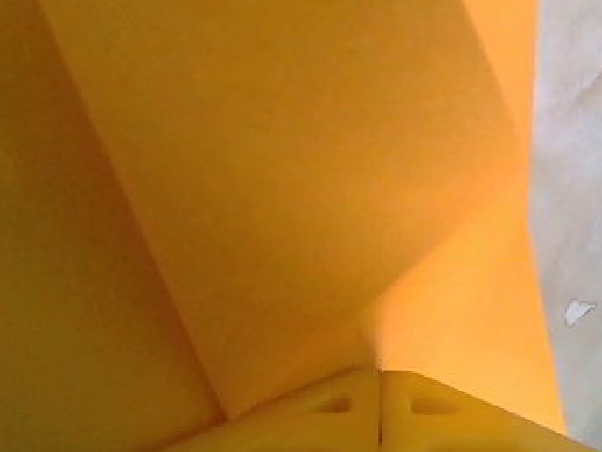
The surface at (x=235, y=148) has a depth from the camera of 69mm.
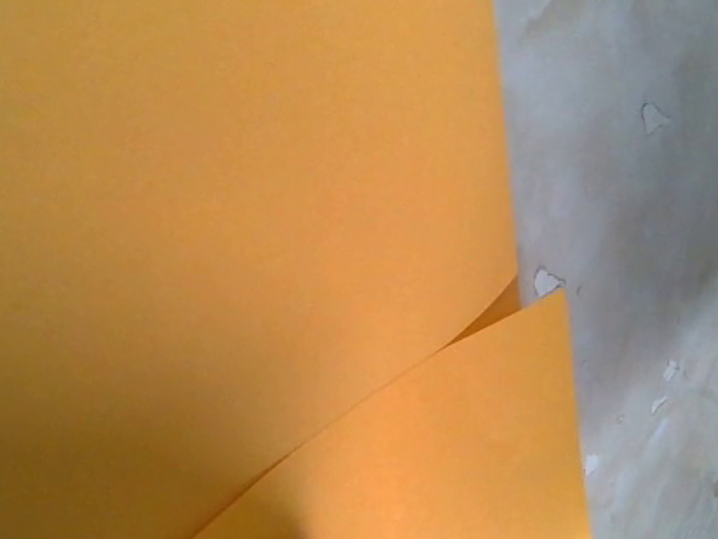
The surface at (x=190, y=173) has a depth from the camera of 71mm.
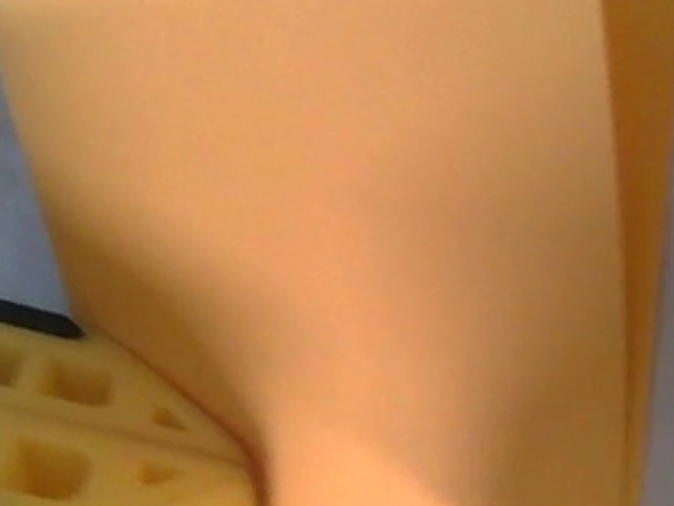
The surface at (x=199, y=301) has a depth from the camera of 118mm.
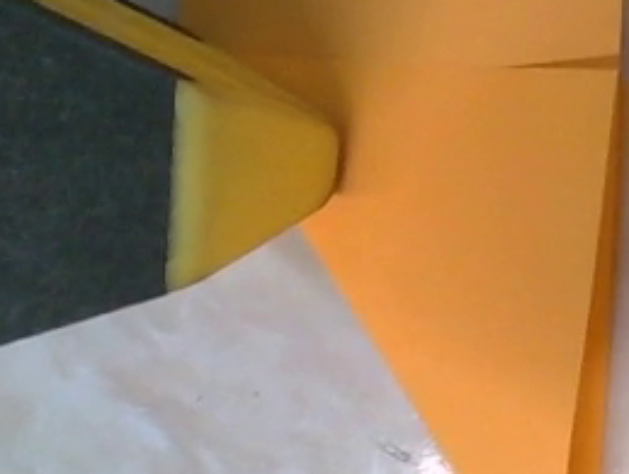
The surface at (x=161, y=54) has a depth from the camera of 159mm.
